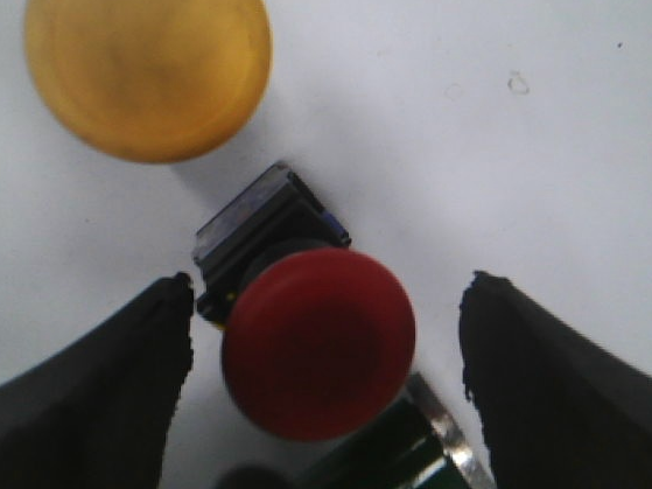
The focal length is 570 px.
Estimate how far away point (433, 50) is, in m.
0.181
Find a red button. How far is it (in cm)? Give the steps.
Pixel: (319, 348)
Edge pixels: (223, 344), (414, 344)
Span in pixels = 414 − 223 = 191 px
Physical span ≈ 3.7 cm
Distance = focal length × physical span ÷ span in pixels = 570 × 3.7 ÷ 191 = 11.0 cm
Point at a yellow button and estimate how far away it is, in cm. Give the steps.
Pixel: (147, 30)
Edge pixels: (26, 45), (271, 45)
Span in pixels = 271 − 26 = 245 px
Physical span ≈ 3.7 cm
Distance = focal length × physical span ÷ span in pixels = 570 × 3.7 ÷ 245 = 8.6 cm
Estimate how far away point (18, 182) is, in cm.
15.7
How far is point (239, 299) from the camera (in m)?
0.109
